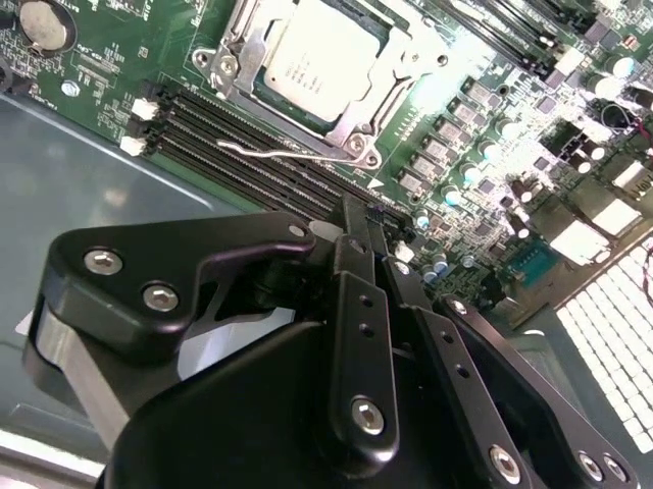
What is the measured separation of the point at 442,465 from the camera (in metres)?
0.069

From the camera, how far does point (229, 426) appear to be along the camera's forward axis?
6.0 cm

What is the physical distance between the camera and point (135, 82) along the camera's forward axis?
0.636 feet

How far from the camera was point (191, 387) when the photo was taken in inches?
2.52

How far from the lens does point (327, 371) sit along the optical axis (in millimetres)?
72

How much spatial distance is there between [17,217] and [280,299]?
12.9 cm

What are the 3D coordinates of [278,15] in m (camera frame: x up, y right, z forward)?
(0.095, -0.020, 0.168)

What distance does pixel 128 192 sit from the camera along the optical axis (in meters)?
0.194

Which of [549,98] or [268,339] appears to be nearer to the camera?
[268,339]

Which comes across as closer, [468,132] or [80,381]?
[80,381]

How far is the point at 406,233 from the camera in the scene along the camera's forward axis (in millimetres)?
213

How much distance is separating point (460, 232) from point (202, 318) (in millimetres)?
172

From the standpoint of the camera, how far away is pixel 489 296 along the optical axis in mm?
232

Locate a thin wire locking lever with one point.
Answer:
[268, 154]

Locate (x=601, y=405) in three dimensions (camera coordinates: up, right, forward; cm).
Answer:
(-6.7, 11.4, 16.4)

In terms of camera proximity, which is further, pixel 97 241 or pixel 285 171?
pixel 285 171

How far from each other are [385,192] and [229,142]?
85mm

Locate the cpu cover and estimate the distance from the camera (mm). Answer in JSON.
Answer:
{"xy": [396, 79], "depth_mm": 181}

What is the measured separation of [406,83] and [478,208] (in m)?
0.080
